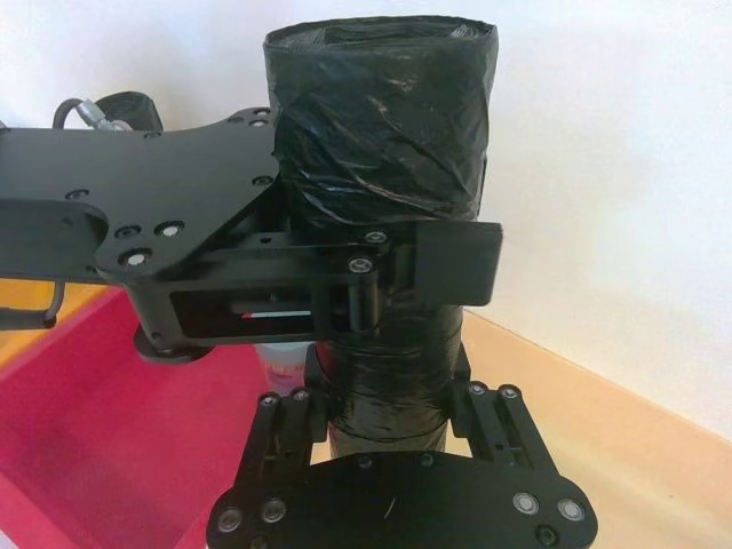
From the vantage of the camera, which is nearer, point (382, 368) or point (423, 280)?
point (423, 280)

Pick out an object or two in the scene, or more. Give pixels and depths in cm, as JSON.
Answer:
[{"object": "bag", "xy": [383, 127], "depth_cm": 8.7}]

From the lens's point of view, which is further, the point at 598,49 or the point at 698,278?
the point at 698,278

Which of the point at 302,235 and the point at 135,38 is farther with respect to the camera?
the point at 135,38

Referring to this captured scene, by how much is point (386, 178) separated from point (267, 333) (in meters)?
0.041

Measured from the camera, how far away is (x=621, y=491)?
30.5 cm

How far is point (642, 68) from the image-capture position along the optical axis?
0.595ft

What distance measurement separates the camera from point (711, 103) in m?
0.175

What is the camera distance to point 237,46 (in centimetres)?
30.4

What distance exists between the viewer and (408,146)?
8.9 cm

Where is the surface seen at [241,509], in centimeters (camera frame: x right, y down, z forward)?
(-2.9, 5.4, 10.2)

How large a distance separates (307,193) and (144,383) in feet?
1.049

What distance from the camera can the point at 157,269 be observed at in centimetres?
8.1

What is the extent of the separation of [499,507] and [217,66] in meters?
0.335

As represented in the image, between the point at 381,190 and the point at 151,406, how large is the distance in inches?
12.74

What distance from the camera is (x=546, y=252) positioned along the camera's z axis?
26.4cm

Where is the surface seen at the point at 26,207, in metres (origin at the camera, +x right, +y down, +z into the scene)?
(-0.076, -0.015, 0.099)

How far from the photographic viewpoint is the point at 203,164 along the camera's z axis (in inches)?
4.33
